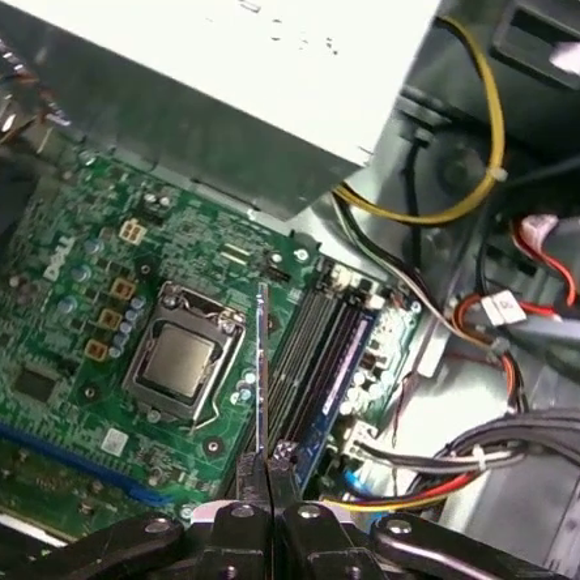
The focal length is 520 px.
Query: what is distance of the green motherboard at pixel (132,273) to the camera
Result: 29.1 cm.
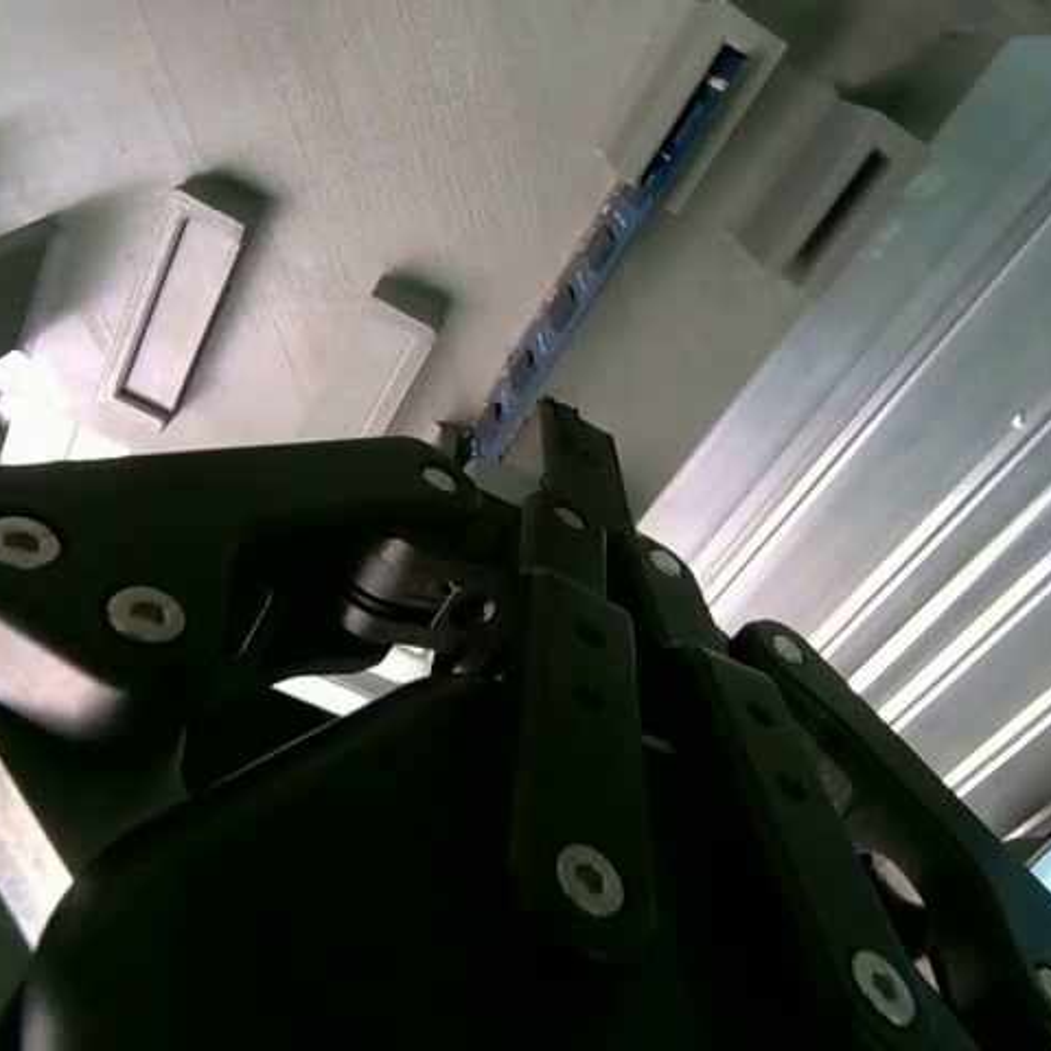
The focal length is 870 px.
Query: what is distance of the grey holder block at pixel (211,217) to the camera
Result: 18.6 cm.
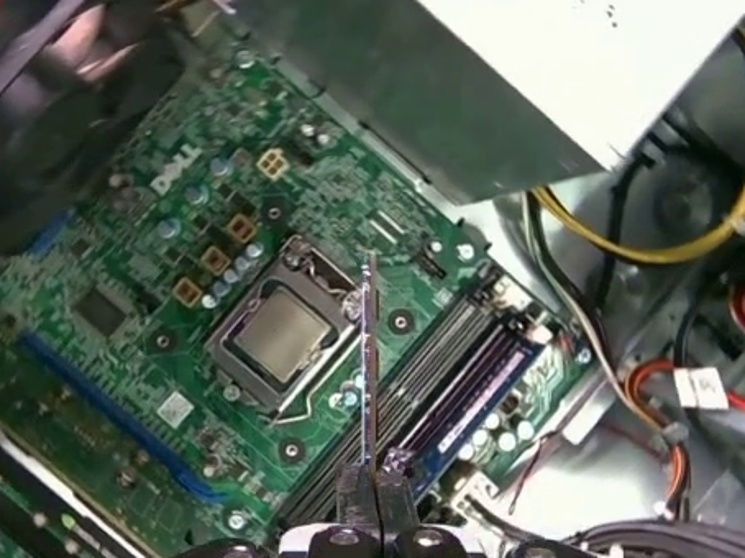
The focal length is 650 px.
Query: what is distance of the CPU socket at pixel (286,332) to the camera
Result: 28.6 cm.
